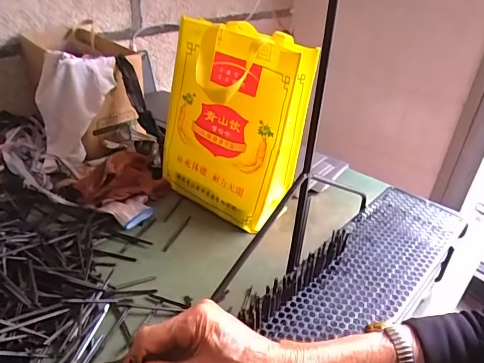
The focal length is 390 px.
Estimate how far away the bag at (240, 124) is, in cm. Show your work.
Opposite edges: (251, 24), (213, 212)
Physical span ≈ 37.9 cm
Span in pixels = √((251 - 213)² + (212 - 24)²) = 192 px
Depth = focal length · physical span / span in pixels = 390 · 37.9 / 192 = 77.0 cm
